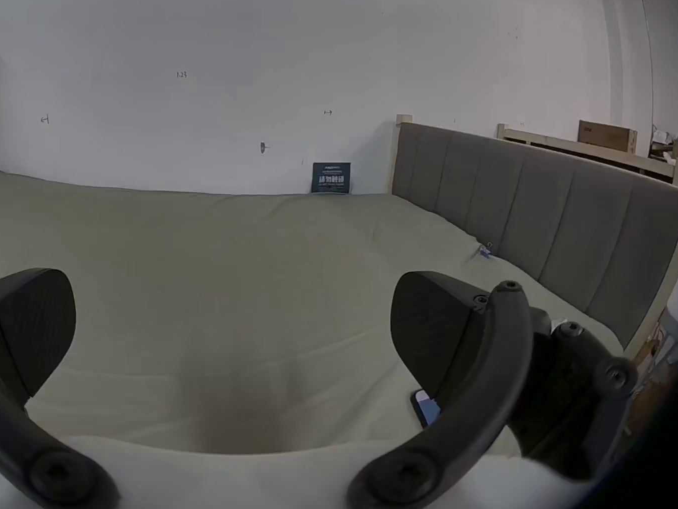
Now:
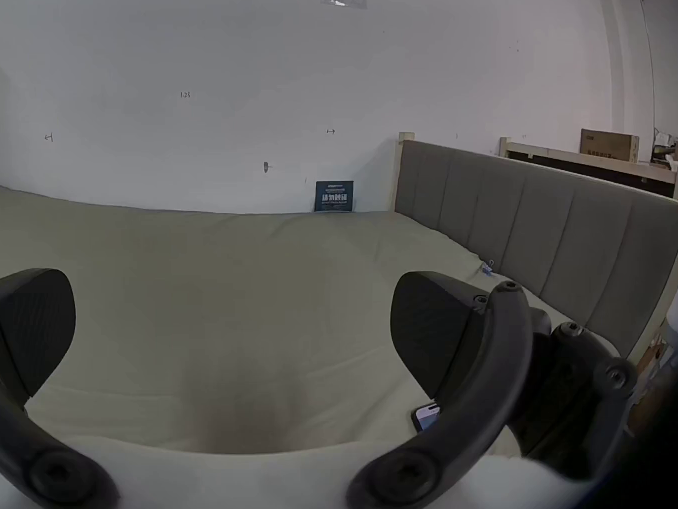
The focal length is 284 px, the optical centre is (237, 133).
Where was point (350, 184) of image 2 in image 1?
[347, 166]
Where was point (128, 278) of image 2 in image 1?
[123, 256]
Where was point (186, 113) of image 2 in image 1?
[182, 93]
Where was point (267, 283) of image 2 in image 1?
[263, 261]
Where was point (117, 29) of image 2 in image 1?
[114, 10]
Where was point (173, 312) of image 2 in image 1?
[168, 290]
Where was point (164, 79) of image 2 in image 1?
[160, 59]
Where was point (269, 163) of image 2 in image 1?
[266, 144]
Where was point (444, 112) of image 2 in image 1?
[442, 96]
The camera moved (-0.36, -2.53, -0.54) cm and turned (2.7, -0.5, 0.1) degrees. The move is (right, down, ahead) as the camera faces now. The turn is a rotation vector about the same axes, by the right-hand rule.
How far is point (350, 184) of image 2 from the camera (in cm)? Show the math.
Same point in image 1: (347, 166)
Lens distortion: too large to triangulate
Estimated depth ≈ 117.3 cm
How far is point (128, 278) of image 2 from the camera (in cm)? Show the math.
Same point in image 1: (123, 256)
Lens distortion: too large to triangulate
Estimated depth ≈ 58.2 cm
